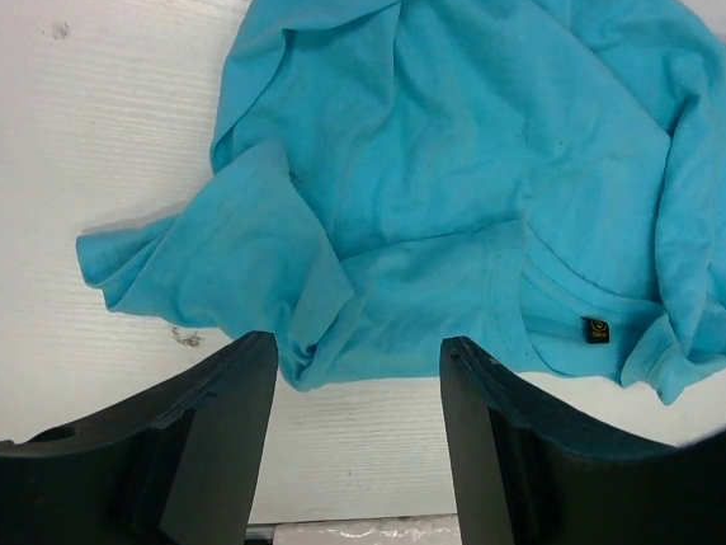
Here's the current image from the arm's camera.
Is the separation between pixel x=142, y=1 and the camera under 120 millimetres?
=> no
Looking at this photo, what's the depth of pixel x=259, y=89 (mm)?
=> about 240 millimetres
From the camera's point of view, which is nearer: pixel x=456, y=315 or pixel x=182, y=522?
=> pixel x=182, y=522
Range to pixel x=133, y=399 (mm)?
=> about 92 millimetres
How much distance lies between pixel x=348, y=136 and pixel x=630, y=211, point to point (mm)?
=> about 191 millimetres
